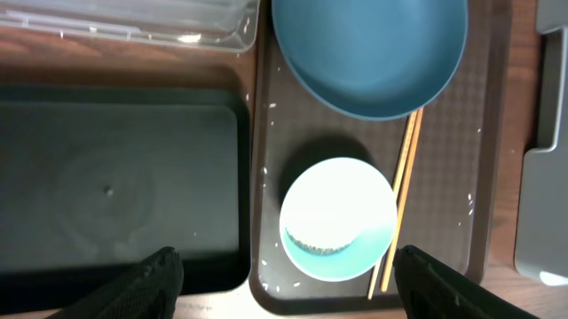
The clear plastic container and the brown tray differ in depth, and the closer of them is the clear plastic container.
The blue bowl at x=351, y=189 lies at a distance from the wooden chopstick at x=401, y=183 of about 72 millimeters.
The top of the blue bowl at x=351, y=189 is 45 millimeters above the work surface.
